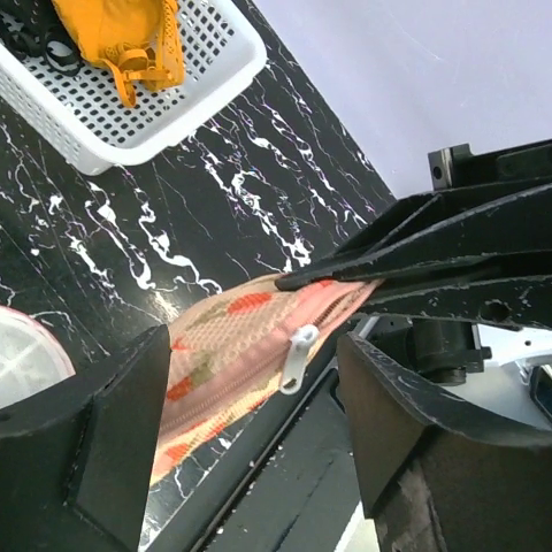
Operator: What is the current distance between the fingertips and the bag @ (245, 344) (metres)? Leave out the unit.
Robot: 0.004
